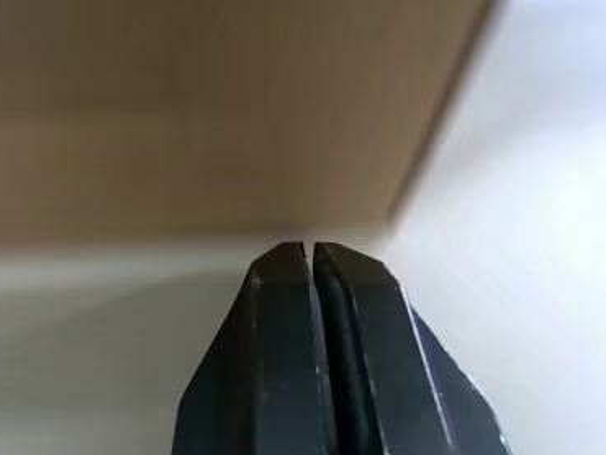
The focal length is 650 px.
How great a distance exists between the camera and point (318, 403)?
62 millimetres

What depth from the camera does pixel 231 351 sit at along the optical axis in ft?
0.229

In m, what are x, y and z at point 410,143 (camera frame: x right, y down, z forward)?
(0.015, -0.012, 0.093)

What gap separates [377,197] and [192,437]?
0.176 ft

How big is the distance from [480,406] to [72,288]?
0.062m

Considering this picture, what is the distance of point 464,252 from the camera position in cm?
11.6

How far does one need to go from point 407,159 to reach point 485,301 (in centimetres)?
3.2

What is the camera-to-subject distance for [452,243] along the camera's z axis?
0.382ft

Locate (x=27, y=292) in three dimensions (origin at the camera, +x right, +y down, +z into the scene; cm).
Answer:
(-4.2, 1.0, 9.5)

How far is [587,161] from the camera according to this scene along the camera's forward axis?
0.137 m

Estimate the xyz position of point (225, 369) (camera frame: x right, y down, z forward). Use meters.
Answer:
(-0.008, 0.015, 0.068)

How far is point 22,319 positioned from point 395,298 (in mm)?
56

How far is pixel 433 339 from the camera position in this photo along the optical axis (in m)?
0.071

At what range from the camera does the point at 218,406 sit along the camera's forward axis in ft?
0.210

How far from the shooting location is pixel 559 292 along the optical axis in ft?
0.379

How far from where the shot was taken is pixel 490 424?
2.52 inches
